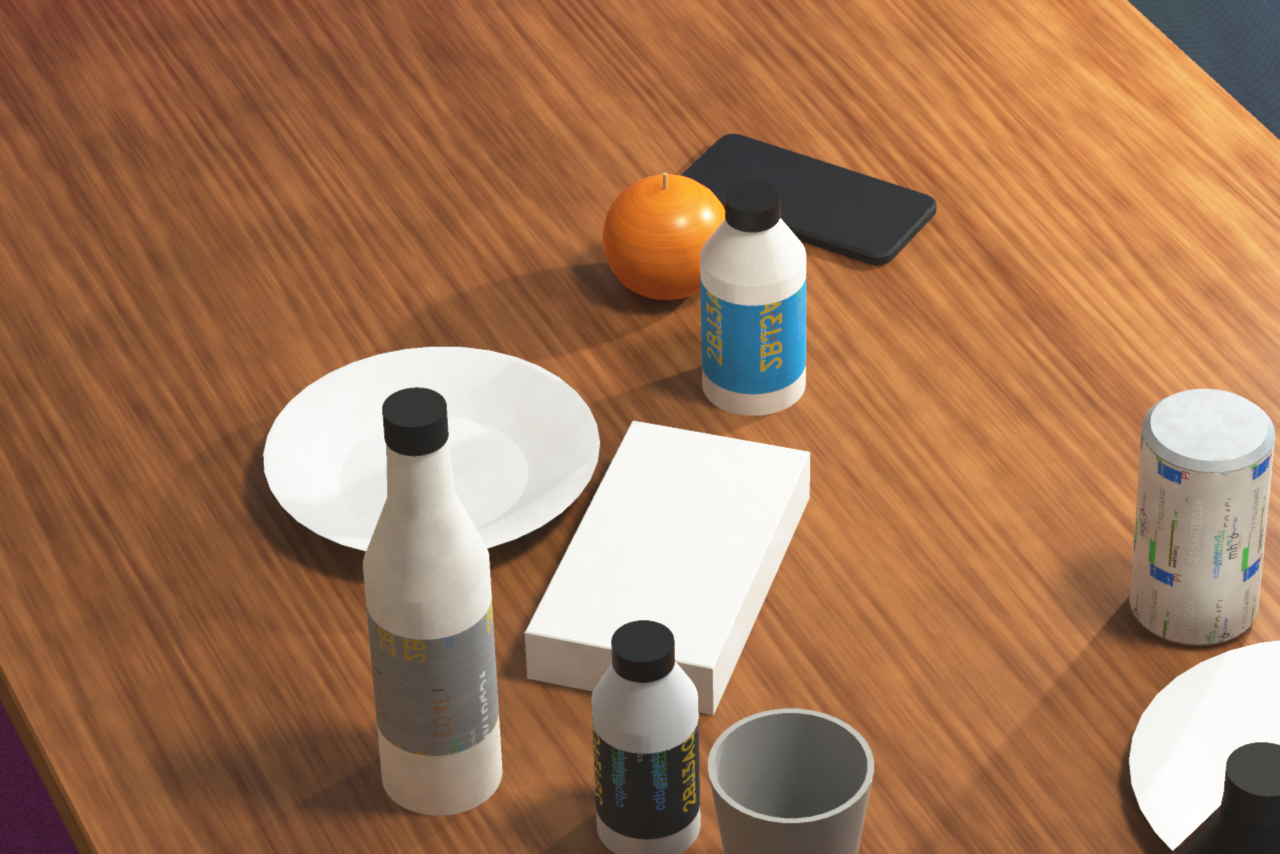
[request] Let me know whether the plate near (x=494, y=441) is farther from the camera than 3.9 feet. Yes or no?
[reply] Yes
[request] Check if the bottle near (x=430, y=622) is closer to camera than the point at (x=1089, y=55). Yes or no?
[reply] Yes
[request] How far does the point at (x=335, y=527) lie from the point of view of this shot? Measure in feet.
[reply] 6.8
[request] If I'm looking through this camera, how far away is the can near (x=1201, y=516)? Measure in feet.
[reply] 6.4
[request] What's the z-distance of the point at (x=105, y=138) from the camera? Measure in feet.
[reply] 7.8
[request] For this image, determine the depth of the point at (x=1045, y=162). Measure in feet.
[reply] 7.7
[request] Can you measure the can near (x=1201, y=516) to the bottle near (x=430, y=622)? Measure in feet.
[reply] 1.3
[request] From this vantage point, how far off is the point at (x=1186, y=479)? Measure in feet.
[reply] 6.3
